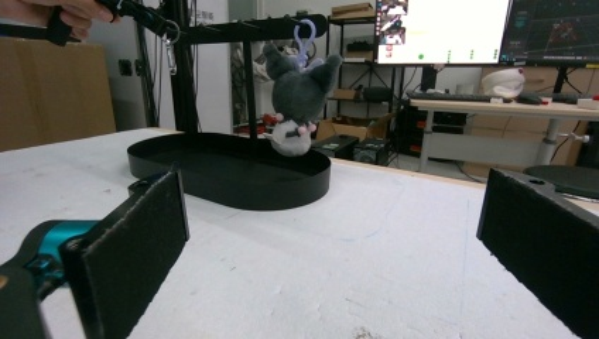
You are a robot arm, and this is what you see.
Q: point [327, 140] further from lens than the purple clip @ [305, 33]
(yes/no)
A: yes
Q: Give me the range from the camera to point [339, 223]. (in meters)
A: 0.288 meters
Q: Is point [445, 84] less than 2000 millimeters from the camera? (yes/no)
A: no
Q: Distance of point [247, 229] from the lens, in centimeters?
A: 27.6 centimeters
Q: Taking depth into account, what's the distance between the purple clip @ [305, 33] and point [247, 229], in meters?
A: 0.227 meters
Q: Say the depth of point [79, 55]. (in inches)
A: 67.0 inches
